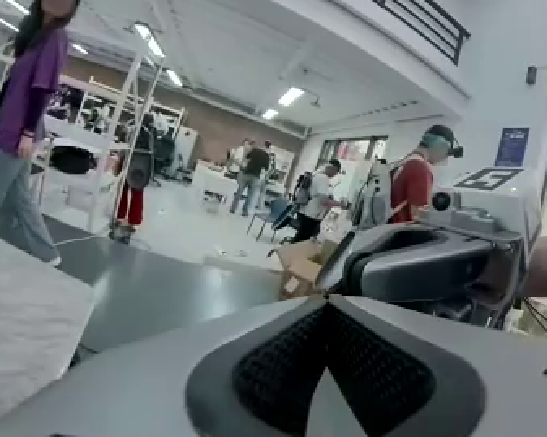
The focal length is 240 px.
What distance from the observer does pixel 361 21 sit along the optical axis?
1740 mm

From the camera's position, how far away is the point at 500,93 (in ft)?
5.600

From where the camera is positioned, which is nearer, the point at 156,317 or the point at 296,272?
the point at 156,317

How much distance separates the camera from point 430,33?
2.071 m

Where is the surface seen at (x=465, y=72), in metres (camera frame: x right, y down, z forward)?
(2.412, -1.822, 2.172)

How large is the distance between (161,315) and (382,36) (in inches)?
115.21

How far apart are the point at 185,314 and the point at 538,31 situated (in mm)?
4200

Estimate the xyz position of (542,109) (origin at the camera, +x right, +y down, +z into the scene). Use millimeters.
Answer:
(2451, -907, 1277)

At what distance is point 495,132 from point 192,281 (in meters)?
3.217

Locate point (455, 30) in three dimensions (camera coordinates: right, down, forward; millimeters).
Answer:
(2350, -2467, 2081)

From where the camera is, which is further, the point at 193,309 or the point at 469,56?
the point at 469,56

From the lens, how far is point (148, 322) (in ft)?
4.625

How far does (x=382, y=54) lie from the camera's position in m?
1.859

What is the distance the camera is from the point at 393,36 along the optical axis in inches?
69.84

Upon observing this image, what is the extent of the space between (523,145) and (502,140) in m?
0.245

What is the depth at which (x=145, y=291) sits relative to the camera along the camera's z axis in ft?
5.480

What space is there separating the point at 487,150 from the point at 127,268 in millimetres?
3463

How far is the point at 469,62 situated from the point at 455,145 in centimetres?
212.6

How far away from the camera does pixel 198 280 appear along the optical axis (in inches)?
81.06

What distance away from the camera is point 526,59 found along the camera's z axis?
136.8 cm
